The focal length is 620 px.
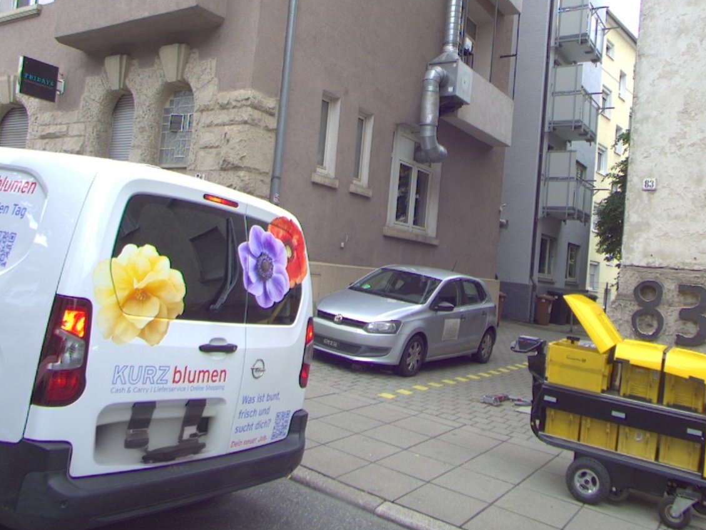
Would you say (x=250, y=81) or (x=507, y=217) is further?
(x=507, y=217)

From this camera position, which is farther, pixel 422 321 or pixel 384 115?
pixel 384 115

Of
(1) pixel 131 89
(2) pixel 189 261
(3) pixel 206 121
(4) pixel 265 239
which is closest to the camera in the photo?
(4) pixel 265 239

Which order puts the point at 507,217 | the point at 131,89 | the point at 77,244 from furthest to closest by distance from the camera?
the point at 507,217 > the point at 131,89 > the point at 77,244

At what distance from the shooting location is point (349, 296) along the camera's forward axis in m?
8.89

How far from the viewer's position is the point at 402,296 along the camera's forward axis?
33.8 ft

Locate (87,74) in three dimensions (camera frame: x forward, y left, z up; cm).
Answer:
(1093, 458, 317)

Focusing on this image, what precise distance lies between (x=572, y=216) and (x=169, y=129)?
14052mm

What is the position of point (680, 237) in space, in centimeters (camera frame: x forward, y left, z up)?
(535, -294, 23)

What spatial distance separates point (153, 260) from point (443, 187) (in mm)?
10987

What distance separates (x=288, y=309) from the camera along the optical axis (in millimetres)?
3709

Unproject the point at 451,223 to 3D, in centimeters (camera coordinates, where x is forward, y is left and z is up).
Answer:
(1366, -221, 89)

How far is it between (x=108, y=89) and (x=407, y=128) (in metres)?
5.47

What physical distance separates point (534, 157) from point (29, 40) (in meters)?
14.0

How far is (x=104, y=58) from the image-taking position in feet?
35.0

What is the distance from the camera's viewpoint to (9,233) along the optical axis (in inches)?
111

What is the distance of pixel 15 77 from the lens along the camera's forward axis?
12.2 metres

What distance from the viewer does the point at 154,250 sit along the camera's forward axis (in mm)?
2767

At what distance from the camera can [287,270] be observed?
11.7ft

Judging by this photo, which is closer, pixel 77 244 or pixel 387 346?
pixel 77 244

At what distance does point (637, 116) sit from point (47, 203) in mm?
5008

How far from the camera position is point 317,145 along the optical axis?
9.64 meters

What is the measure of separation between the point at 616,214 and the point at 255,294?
21235 millimetres
